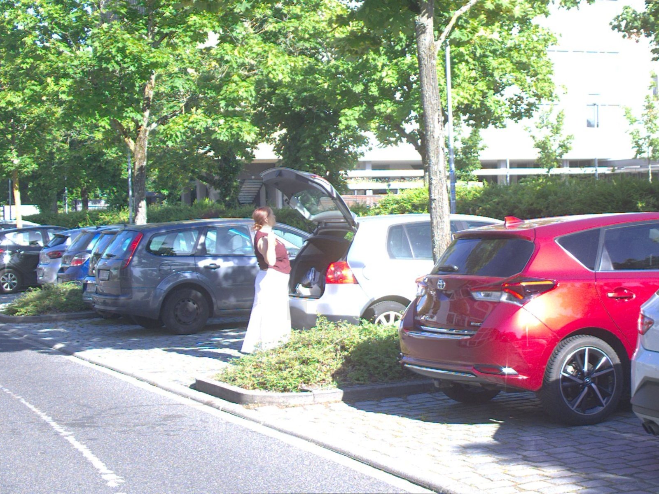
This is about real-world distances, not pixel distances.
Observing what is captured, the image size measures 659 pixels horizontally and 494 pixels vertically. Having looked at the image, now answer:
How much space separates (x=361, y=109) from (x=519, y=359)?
25.2 metres

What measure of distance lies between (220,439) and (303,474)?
1.68 m

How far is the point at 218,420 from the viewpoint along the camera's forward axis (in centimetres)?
1163

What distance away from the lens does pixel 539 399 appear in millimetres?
9769

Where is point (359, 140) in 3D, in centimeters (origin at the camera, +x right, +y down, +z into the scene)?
(88, -310, 4144)

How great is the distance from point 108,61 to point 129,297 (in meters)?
5.44

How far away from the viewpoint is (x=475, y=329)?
1003cm

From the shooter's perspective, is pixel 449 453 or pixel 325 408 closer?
pixel 449 453

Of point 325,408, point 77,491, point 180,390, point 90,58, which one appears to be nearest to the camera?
point 77,491

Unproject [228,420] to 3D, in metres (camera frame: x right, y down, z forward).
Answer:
(-0.83, 1.42, 11.63)

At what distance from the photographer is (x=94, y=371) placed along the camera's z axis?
614 inches

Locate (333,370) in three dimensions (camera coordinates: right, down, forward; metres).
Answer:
(0.04, 1.06, 12.26)

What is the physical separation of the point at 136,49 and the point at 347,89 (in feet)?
37.2

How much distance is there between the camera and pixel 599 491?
7.98 m

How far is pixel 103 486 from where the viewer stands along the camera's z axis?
8529 millimetres

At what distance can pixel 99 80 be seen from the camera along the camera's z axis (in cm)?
2337

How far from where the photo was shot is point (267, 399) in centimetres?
1177

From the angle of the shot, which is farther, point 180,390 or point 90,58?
point 90,58

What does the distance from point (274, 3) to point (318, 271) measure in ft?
12.8

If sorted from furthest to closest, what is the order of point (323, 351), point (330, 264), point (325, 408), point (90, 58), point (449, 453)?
1. point (90, 58)
2. point (330, 264)
3. point (323, 351)
4. point (325, 408)
5. point (449, 453)

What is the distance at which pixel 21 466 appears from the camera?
363 inches

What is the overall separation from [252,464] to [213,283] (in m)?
9.52
